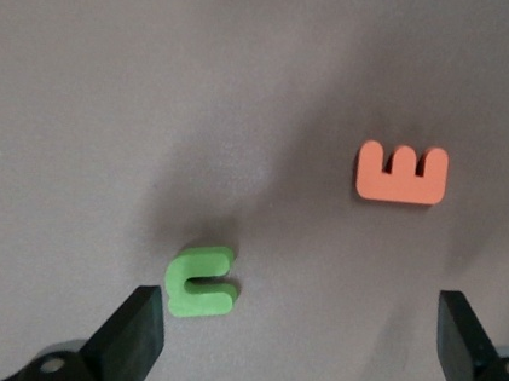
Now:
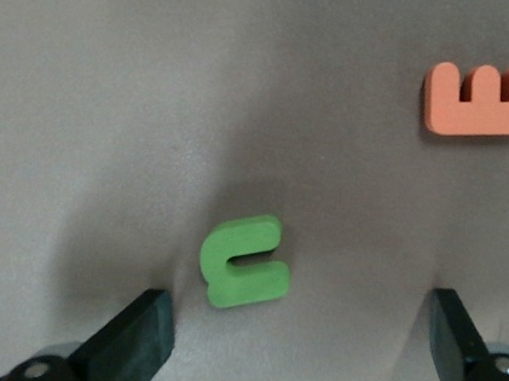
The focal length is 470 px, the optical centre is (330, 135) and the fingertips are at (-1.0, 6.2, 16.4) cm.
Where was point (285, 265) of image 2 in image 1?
[234, 288]
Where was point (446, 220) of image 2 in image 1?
[369, 266]
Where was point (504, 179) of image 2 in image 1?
[417, 238]
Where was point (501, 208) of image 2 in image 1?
[413, 261]
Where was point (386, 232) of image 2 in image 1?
[319, 270]
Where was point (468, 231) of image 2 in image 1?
[386, 277]
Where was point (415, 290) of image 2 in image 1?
[343, 318]
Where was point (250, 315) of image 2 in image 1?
[202, 325]
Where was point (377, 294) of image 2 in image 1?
[308, 319]
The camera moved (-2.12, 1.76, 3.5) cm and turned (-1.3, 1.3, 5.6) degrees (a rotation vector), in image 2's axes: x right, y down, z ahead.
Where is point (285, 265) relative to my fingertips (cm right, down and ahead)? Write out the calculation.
Match in image 1: (234, 288)
Lens distortion: small
With the camera's turn undone = (234, 288) rotated by (1.3, -1.3, -5.6) degrees = (238, 286)
Disparity in x = 238 - 285 = -47 px
Pixels from centre = 238 - 330 = -92 px
Depth = (focal length * move right - pixels from centre * move ahead) / disparity = (470 * (-2.12) - (-92) * 3.5) / (-47) = (-996.4 - (-322)) / (-47) = -674.4 / (-47) = 14.3 cm
Right of the camera = (x - centre x) * depth / focal length = (285 - 330) * 14.3 / 470 = -1.4 cm
Down from the camera = (y - centre y) * depth / focal length = (265 - 135) * 14.3 / 470 = 4.0 cm
Offset = (right, down, depth) - fingertips = (-1.4, 4.0, 14.3) - (-1.0, 6.2, 16.4) = (-0.4, -2.2, -2.1) cm
Is that point where the fingertips would close? no
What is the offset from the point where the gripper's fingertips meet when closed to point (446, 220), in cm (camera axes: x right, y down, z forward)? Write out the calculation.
Match in image 1: (369, 266)
Lens distortion: small
With the camera's turn undone = (369, 266) rotated by (1.3, -1.3, -5.6) degrees = (370, 250)
Disparity in x = 370 - 446 = -76 px
Pixels from centre = 370 - 330 = 40 px
Depth = (focal length * move right - pixels from centre * move ahead) / disparity = (470 * (-2.12) - 40 * 3.5) / (-76) = (-996.4 - 140) / (-76) = -1136.4 / (-76) = 15.0 cm
Right of the camera = (x - centre x) * depth / focal length = (446 - 330) * 15.0 / 470 = 3.7 cm
Down from the camera = (y - centre y) * depth / focal length = (220 - 135) * 15.0 / 470 = 2.7 cm
Offset = (right, down, depth) - fingertips = (3.7, 2.7, 15.0) - (-1.0, 6.2, 16.4) = (4.7, -3.5, -1.4) cm
Is that point where the fingertips would close? no
